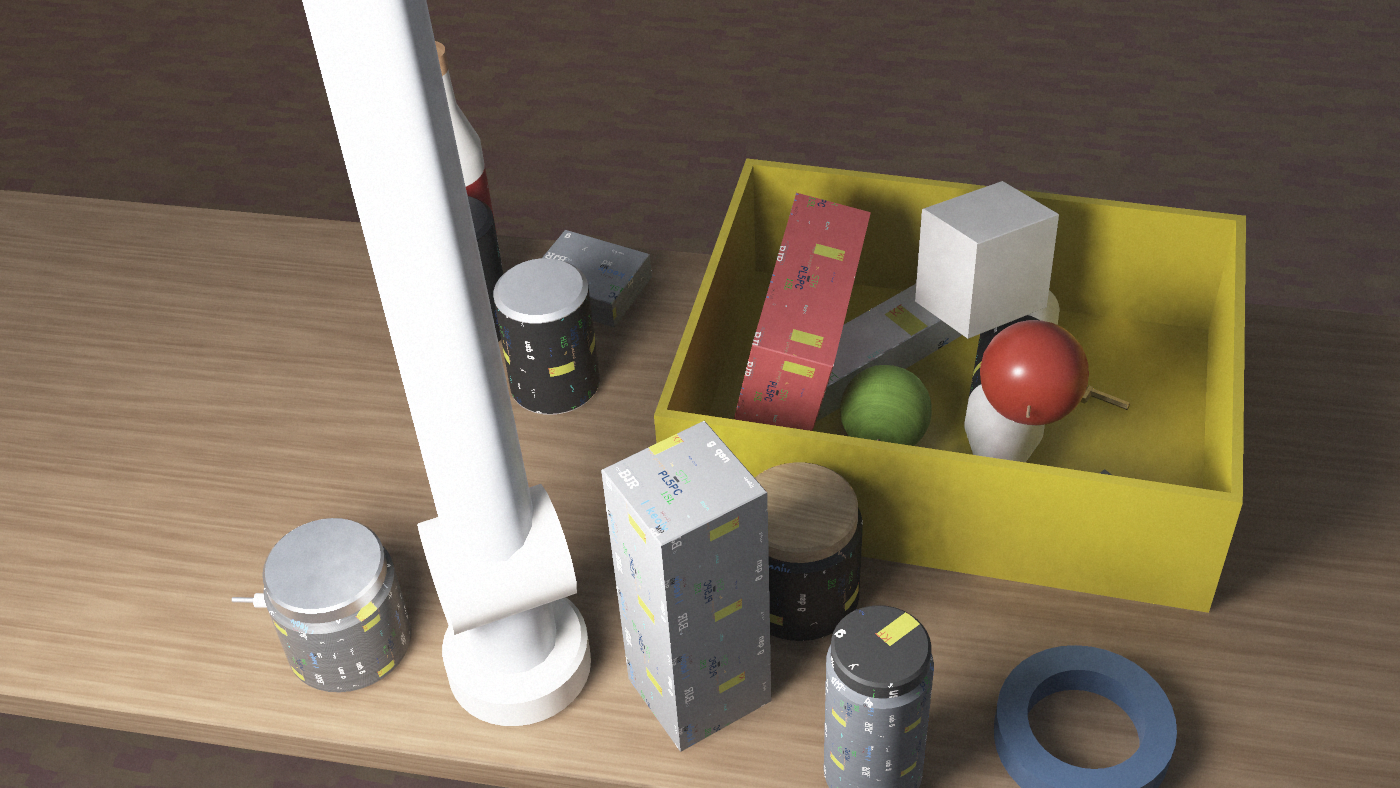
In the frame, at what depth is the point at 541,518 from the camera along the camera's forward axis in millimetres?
1012

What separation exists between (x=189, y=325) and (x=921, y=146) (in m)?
1.761

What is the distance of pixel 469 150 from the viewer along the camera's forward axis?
131.0 centimetres

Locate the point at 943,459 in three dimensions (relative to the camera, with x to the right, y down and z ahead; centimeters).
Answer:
(16.6, 4.5, 108.6)

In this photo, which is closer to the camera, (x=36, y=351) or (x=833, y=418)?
(x=833, y=418)

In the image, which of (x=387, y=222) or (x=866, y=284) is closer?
(x=387, y=222)

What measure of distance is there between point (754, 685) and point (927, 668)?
6.41 inches

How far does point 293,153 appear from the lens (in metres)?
2.952

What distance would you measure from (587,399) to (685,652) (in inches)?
13.69

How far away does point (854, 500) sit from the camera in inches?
42.73

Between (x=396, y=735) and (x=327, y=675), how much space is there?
0.207 ft

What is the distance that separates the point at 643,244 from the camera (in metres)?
2.729

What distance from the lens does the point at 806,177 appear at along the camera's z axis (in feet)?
4.319

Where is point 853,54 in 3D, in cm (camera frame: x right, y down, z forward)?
(29.8, -65.8, 309.8)

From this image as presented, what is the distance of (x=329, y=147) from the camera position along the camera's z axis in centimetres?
296.0

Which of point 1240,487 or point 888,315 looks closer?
point 1240,487

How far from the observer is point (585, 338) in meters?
1.257
